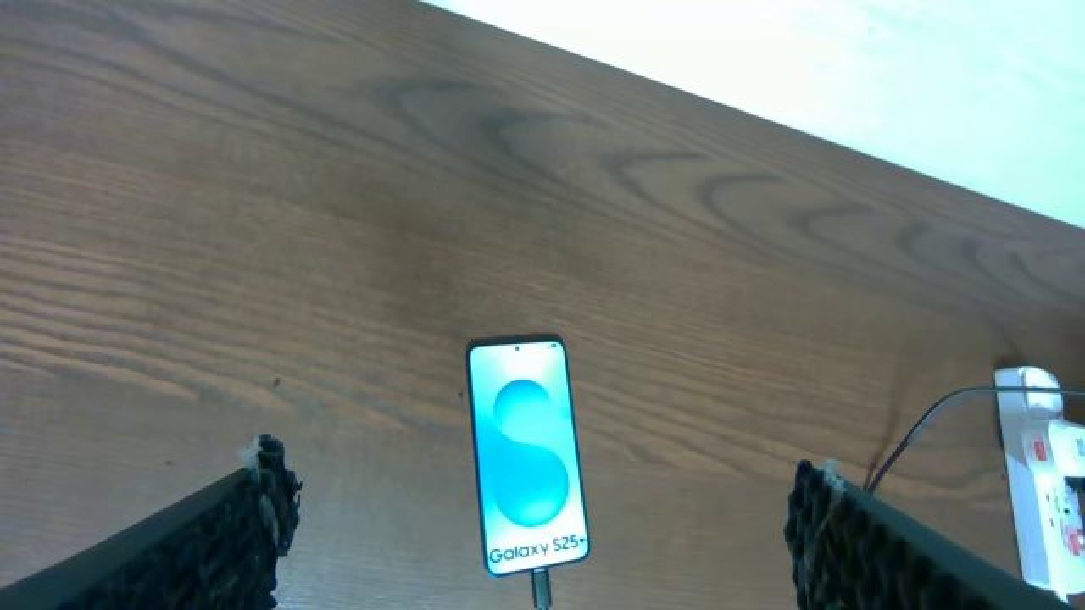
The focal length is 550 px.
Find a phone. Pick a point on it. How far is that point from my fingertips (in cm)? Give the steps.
Where the fingertips would meet: at (541, 500), depth ≈ 9.5 cm
Phone: at (533, 509), depth ≈ 38.3 cm
Forward = object depth - fingertip depth = 38.3 - 9.5 = 28.8 cm
Right of the fingertips ≈ -0.9 cm
Down from the fingertips ≈ 10.8 cm
Straight-line distance = √(forward² + right² + down²) = √(28.8² + (-0.9)² + 10.8²) = 30.8 cm
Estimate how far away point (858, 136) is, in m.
0.57
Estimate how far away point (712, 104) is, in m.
0.54
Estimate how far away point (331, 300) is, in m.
0.39
